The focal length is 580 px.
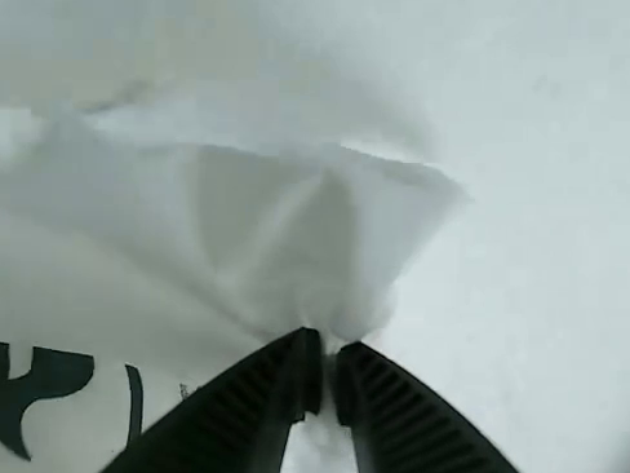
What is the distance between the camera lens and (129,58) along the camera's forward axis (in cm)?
19.5

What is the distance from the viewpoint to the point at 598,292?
0.672 feet

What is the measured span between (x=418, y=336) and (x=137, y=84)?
12.6cm

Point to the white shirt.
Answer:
(304, 242)

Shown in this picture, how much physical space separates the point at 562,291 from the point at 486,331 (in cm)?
3.1

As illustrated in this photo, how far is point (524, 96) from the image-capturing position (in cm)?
20.0

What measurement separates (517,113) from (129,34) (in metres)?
0.13

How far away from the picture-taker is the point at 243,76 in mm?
199

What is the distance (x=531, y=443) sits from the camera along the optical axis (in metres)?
0.21

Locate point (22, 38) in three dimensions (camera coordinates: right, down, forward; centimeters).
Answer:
(-9.1, -6.2, 19.3)

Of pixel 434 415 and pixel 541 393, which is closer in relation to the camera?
pixel 434 415

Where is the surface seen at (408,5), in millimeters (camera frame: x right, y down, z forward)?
(31, -77, 198)

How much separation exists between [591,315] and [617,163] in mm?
55

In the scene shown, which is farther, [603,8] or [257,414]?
[603,8]

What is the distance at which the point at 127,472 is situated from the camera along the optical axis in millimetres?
82

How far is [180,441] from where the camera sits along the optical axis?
0.09m

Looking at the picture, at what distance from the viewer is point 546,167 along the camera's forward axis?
0.662ft
